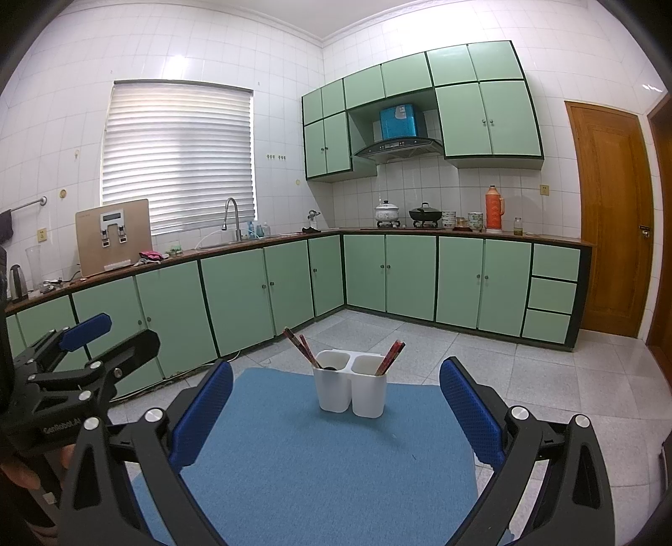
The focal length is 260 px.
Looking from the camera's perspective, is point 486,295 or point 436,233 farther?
point 436,233

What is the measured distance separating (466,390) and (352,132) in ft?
8.654

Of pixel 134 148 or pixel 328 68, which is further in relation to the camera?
pixel 328 68

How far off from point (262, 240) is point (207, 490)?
5.876 feet

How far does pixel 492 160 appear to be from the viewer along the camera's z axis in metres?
1.528

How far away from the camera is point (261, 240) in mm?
1909

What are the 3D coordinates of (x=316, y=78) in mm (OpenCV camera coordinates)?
(-253, -2683, 2541)

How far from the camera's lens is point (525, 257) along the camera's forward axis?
1401mm

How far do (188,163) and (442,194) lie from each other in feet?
7.541

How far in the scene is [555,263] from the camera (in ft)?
4.104

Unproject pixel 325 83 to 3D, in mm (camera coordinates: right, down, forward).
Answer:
(-137, -2701, 2660)

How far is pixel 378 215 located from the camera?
2322mm

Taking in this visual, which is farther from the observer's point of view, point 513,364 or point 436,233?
point 436,233

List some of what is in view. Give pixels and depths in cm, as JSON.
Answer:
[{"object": "tiled floor", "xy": [546, 378], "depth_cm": 110.7}, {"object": "white two-compartment utensil holder", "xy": [349, 389], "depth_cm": 50.3}, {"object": "blue mat", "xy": [318, 470], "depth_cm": 36.5}]

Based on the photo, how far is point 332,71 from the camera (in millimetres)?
2551

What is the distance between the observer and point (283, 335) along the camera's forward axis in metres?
2.073

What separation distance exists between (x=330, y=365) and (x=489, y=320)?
163.5 centimetres

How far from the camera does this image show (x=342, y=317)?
2.419 m
